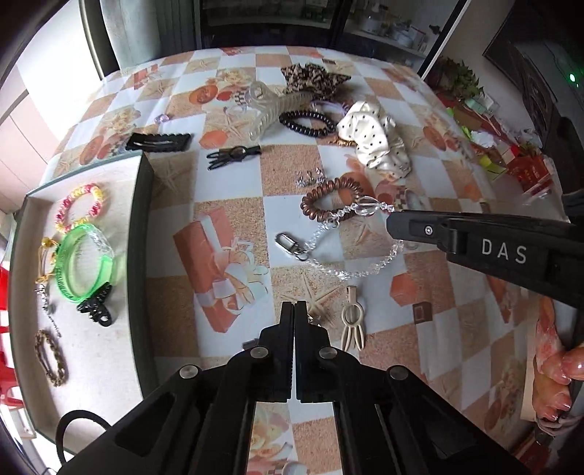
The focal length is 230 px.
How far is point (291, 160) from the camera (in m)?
0.217
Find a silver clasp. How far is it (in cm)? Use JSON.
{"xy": [283, 239], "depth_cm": 18.9}
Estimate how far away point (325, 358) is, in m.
0.075
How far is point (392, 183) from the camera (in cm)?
22.8
